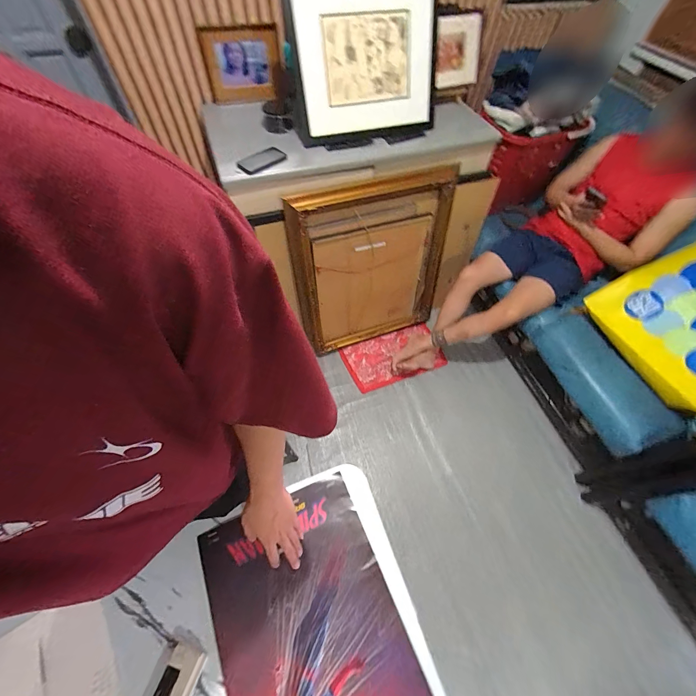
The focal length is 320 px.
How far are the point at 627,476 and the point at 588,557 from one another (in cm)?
34.4

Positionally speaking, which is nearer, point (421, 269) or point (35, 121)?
point (35, 121)

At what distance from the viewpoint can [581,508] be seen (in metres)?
1.283

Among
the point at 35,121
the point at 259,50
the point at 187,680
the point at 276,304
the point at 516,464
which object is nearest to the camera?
the point at 35,121

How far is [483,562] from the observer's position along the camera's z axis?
1254 millimetres

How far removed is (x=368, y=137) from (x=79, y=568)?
128.8 cm

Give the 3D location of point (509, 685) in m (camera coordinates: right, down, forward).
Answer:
(0.533, 1.112, 1.051)

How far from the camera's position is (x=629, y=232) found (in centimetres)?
132.6

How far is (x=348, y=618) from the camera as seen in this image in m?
0.566

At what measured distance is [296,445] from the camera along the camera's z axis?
1.310 m

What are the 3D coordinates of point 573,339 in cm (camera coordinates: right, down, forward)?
(89.6, -3.5, 126.9)

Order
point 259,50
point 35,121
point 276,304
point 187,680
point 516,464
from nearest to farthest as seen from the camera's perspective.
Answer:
point 35,121 < point 276,304 < point 187,680 < point 259,50 < point 516,464

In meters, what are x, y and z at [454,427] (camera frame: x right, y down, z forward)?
(0.486, 0.362, 1.455)

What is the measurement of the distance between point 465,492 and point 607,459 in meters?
0.574

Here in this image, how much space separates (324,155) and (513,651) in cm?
183.8

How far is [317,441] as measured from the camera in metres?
1.377

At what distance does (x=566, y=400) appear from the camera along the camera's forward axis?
1387 millimetres

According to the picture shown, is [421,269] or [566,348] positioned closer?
[566,348]

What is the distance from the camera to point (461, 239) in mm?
1536

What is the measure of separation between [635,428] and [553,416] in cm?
37.3

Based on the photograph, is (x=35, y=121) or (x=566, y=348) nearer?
(x=35, y=121)

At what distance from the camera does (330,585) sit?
591 millimetres

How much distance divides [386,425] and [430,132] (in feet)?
3.854
